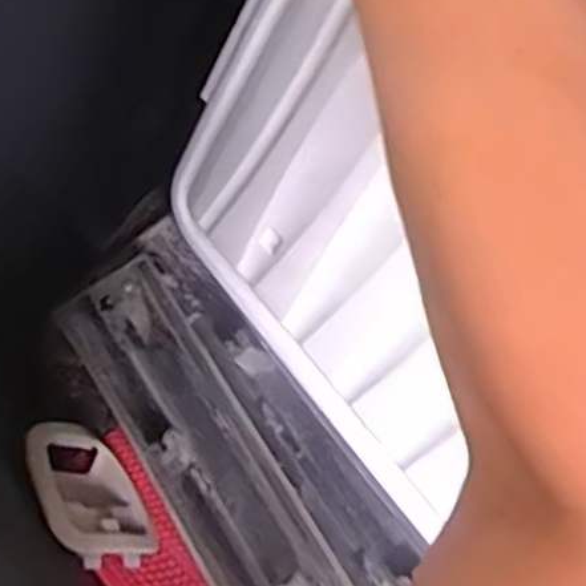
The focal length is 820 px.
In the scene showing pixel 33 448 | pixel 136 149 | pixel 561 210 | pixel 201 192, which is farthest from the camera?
pixel 136 149

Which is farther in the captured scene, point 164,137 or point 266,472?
point 164,137

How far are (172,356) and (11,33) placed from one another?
1.129 feet

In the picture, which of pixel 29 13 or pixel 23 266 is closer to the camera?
pixel 29 13

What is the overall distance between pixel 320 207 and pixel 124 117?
266 millimetres

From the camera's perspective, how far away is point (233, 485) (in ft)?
2.416

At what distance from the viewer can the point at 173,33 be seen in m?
0.812

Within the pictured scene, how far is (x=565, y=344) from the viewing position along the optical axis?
0.206m

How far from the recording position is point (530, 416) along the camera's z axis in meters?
0.210

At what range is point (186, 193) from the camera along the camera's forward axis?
0.800 m

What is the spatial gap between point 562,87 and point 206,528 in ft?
2.042

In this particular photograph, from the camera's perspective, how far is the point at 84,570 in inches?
26.66

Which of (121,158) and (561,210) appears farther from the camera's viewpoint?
(121,158)

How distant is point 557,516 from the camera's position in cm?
20.3

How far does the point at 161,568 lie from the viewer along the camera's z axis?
0.747 m

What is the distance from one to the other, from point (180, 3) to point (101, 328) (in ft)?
1.101

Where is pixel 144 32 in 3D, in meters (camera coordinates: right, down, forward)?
(-0.147, -0.258, 0.803)

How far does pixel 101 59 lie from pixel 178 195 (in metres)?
0.157

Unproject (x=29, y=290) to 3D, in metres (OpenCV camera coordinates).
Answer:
(-0.288, -0.003, 0.898)

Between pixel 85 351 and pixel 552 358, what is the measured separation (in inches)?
27.17

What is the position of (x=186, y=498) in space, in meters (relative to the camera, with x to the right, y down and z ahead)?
(-0.098, 0.190, 0.762)

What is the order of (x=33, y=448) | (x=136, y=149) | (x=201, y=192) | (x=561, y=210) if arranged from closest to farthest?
1. (x=561, y=210)
2. (x=33, y=448)
3. (x=201, y=192)
4. (x=136, y=149)

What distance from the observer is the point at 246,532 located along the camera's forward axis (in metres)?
0.723
